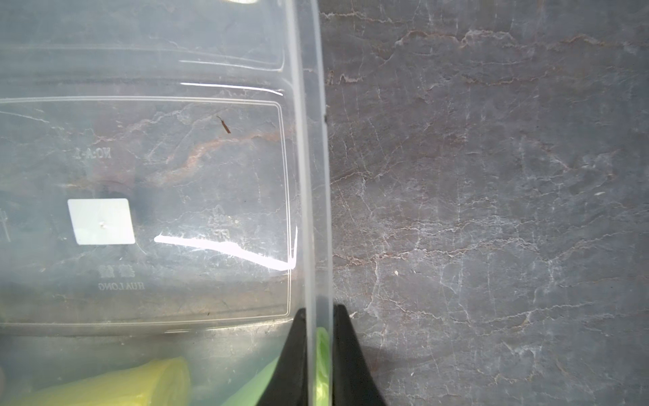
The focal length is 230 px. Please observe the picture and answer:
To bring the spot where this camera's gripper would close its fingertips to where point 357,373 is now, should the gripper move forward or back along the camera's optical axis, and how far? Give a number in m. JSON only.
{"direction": "back", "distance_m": 0.030}

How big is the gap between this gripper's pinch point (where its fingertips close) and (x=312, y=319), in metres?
0.10

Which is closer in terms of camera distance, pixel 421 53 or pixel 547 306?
pixel 421 53

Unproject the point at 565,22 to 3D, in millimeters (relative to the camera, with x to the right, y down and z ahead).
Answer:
(184, -121, 170)

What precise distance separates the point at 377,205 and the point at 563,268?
0.17 meters

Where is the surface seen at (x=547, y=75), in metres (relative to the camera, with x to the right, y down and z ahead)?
(0.174, -0.086, 0.173)

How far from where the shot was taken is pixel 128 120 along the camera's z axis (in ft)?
0.53

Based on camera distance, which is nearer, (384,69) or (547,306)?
(384,69)

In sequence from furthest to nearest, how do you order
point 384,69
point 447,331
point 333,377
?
point 447,331 > point 384,69 > point 333,377

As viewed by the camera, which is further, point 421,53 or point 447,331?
point 447,331

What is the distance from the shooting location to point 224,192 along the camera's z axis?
0.559ft

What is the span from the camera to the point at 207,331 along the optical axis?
0.595 feet

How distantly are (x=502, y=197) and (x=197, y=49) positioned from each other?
0.825ft

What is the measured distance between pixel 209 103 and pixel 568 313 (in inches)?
13.11

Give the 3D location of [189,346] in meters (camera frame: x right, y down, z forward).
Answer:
(-0.105, 0.112, 0.182)

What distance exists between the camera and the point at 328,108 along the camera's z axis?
168 mm

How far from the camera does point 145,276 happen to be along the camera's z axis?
0.17 meters

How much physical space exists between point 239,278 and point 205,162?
3.43 inches

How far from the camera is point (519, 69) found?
17.1cm

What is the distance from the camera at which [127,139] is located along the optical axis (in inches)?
6.45

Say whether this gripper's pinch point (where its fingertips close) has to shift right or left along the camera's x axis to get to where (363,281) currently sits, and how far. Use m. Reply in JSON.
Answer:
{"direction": "right", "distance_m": 0.035}

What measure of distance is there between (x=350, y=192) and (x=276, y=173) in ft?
0.19

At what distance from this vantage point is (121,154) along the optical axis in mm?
165

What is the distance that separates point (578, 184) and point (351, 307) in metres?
0.20

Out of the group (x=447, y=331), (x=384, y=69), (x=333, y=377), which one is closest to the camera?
(x=333, y=377)

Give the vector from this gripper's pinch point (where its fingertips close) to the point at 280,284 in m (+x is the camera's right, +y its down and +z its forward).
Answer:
(-0.032, 0.014, 0.085)

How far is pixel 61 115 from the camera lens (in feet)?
0.53
